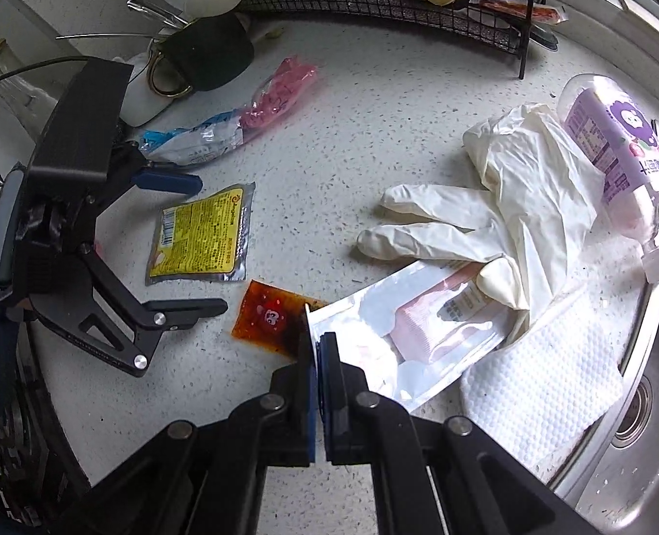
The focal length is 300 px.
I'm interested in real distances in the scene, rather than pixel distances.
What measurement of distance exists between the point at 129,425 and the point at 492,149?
1.080 ft

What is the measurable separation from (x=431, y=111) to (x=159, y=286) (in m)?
0.25

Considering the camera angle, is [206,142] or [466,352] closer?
[466,352]

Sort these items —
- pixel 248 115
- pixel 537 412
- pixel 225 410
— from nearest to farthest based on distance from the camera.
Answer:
pixel 537 412
pixel 225 410
pixel 248 115

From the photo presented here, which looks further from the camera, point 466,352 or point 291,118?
point 291,118

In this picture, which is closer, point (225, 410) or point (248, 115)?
point (225, 410)

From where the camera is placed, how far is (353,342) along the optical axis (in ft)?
0.46

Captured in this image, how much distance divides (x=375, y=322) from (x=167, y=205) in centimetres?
20.2

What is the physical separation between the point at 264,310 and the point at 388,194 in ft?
0.33

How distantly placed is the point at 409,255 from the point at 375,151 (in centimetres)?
7.9

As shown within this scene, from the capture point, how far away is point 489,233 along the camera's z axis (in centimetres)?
14.5

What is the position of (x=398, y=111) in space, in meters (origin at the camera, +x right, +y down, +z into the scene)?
(0.053, -0.115, 0.195)

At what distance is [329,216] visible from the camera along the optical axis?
184mm

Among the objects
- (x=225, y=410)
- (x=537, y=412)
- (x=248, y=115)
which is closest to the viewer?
(x=537, y=412)

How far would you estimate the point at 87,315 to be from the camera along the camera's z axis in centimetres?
10.3

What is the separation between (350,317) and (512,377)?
0.09m

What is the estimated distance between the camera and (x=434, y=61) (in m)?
0.20

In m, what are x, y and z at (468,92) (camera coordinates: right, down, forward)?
(0.112, -0.137, 0.186)

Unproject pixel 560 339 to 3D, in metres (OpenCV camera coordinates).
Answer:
(0.126, 0.039, 0.121)

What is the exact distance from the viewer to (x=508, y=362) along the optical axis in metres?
0.13

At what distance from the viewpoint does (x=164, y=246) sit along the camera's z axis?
0.693 ft

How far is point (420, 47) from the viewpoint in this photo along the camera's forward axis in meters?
0.21

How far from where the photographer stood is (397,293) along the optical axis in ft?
0.49
